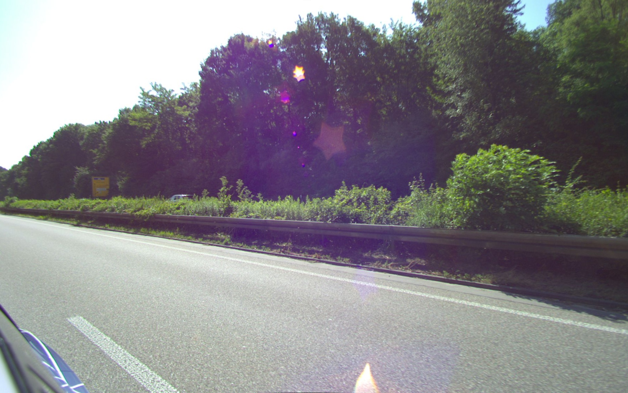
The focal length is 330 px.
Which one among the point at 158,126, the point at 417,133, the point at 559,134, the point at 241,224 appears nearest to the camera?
the point at 241,224

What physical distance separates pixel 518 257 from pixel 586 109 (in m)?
16.8

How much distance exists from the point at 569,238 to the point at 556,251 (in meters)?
0.26

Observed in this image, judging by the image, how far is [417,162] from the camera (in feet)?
79.9

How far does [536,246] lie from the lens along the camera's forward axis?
5.23m

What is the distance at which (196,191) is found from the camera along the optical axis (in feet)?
145

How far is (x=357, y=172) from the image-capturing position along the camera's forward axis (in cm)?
2778

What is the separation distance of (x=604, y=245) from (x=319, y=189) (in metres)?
26.4

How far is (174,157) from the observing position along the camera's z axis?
182 ft

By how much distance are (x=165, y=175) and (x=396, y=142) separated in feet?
142

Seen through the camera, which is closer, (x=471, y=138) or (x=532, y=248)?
(x=532, y=248)

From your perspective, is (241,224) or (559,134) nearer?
(241,224)

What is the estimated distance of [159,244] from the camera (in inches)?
439

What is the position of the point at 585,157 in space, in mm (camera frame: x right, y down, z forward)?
(15130, -2010, 17851)

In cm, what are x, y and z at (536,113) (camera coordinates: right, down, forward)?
(1544, -538, 2220)

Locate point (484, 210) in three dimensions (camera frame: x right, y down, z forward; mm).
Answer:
(3065, 252, 5694)

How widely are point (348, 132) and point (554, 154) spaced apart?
21822 millimetres

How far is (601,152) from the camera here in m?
17.7

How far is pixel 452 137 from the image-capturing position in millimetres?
22639

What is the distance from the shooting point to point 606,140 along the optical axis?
16995 mm

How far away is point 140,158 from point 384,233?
60.1 meters

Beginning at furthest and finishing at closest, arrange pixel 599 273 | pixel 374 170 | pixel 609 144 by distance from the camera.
1. pixel 374 170
2. pixel 609 144
3. pixel 599 273

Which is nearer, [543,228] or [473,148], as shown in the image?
[543,228]
